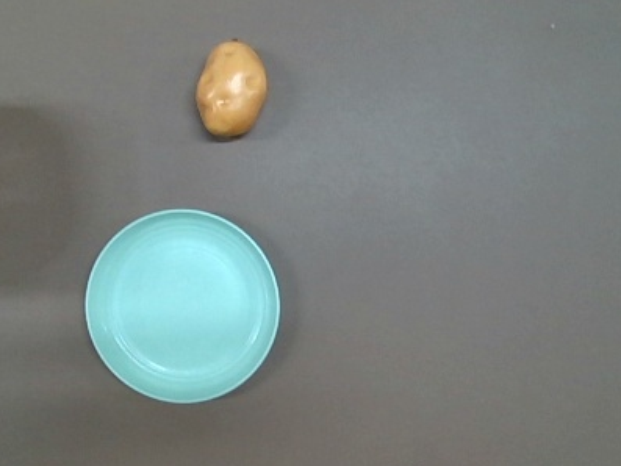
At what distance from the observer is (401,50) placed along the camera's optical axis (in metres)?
0.637

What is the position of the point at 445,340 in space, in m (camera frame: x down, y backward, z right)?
(0.113, -0.644, 0.140)

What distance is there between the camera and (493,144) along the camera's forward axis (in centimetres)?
64.5

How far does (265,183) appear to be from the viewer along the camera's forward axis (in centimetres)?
62.9

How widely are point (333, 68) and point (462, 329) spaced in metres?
0.303

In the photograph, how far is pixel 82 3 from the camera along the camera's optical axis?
0.615 metres

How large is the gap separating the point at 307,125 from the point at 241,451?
1.152 ft

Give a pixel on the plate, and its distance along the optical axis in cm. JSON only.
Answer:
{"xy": [183, 304], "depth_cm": 61.9}

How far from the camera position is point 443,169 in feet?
2.105

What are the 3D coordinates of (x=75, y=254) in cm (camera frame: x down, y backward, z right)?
(2.2, -61.7, -24.8)

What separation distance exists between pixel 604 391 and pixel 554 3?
1.337 feet

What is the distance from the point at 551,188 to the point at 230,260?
0.341 metres

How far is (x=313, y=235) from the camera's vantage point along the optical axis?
63.3 cm

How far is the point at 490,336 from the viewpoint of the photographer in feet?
2.125

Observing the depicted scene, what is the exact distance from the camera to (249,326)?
0.622 metres
